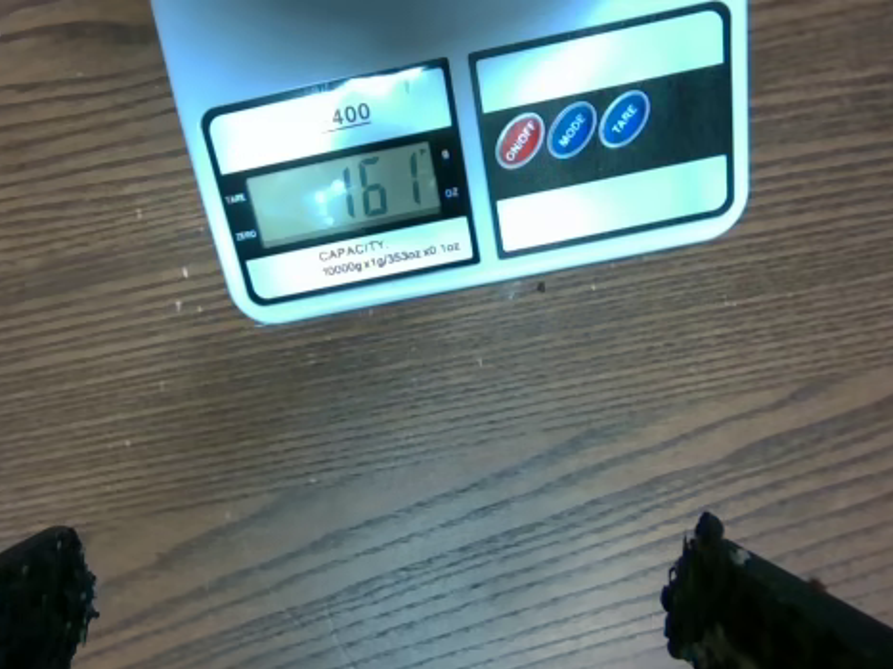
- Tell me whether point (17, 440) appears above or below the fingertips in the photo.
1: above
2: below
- 1
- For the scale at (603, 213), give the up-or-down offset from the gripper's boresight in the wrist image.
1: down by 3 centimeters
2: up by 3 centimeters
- 2
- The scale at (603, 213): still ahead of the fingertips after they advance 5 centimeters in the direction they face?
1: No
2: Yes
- 2
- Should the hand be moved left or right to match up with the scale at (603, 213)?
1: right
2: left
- 1
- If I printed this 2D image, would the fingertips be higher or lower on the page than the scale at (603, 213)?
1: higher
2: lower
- 2
